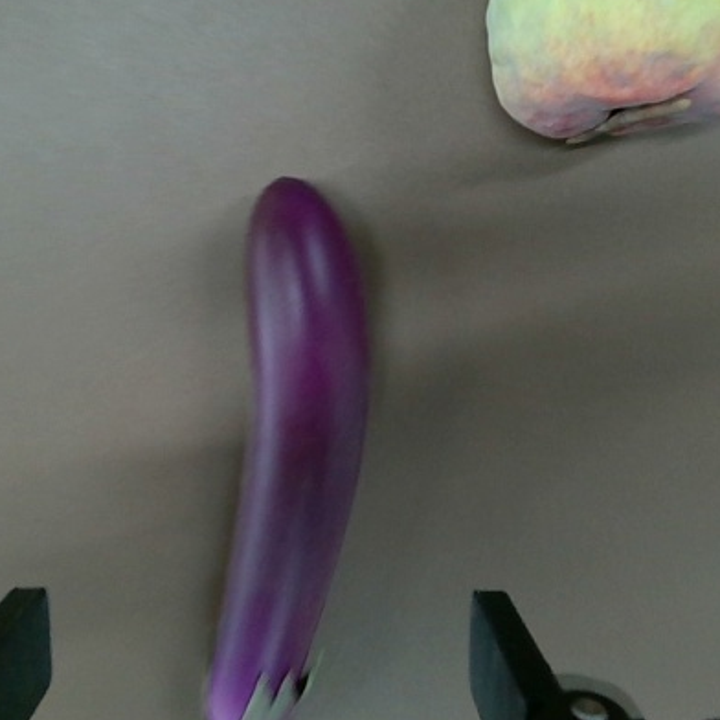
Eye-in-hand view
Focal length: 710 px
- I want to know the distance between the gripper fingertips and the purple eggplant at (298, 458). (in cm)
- My estimate: 7.8 cm.
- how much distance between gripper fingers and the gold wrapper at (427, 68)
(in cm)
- I can't tell, because I don't see any gold wrapper.
